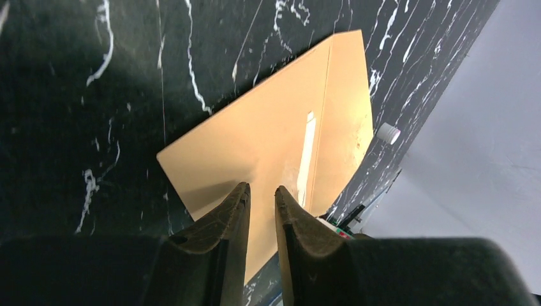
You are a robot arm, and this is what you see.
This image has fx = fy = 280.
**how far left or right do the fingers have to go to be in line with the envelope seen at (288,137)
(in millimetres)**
16 mm to the right

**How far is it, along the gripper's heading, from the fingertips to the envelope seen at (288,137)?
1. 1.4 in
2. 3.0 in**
1.

